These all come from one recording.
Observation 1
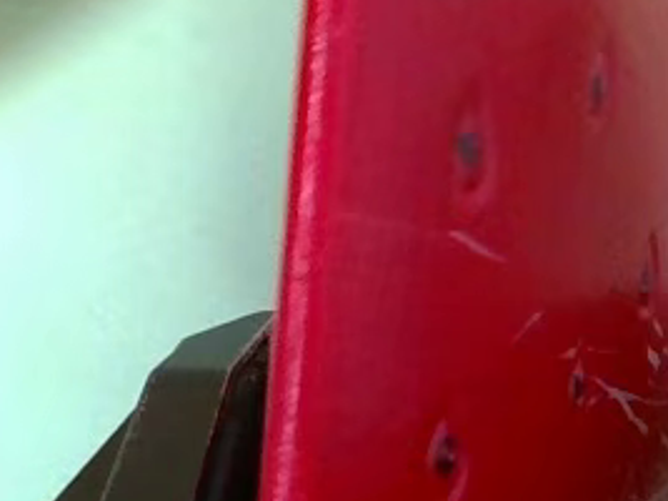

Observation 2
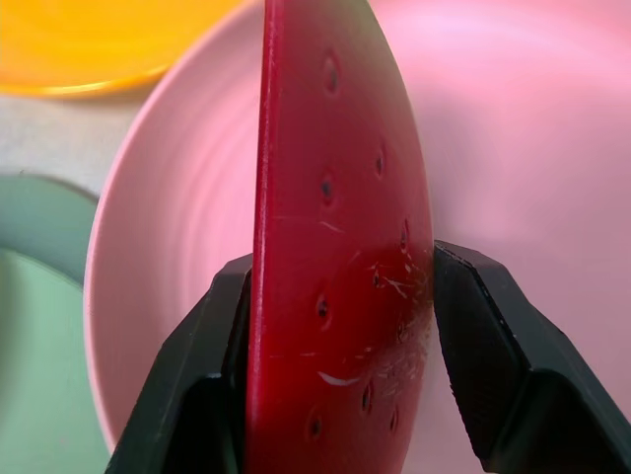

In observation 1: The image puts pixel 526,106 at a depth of 6.5 cm.
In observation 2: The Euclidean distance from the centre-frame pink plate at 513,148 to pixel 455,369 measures 8.1 cm.
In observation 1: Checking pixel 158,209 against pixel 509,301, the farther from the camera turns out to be pixel 158,209.
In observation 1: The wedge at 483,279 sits 6.2 cm from the camera.
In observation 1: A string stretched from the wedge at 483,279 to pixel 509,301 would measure 0.3 cm.
